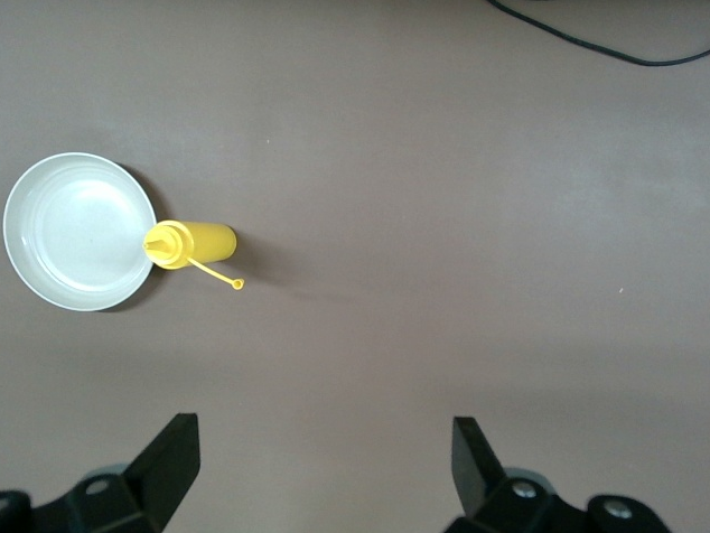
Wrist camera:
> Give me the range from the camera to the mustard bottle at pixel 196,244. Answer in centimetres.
43.2 cm
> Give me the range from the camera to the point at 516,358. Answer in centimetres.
55.2 cm
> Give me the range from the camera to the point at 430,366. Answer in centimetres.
55.9 cm
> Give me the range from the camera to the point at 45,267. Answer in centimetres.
56.1 cm
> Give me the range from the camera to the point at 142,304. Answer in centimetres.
57.1 cm
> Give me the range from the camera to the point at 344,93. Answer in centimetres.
53.1 cm
